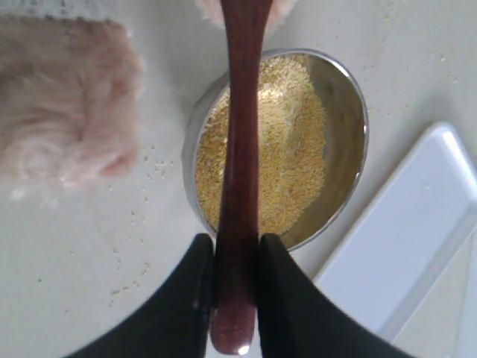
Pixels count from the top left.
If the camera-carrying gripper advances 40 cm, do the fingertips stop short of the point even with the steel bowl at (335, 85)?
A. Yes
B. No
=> B
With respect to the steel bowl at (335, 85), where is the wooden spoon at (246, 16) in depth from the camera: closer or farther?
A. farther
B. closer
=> B
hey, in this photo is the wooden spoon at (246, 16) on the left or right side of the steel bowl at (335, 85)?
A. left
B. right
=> A
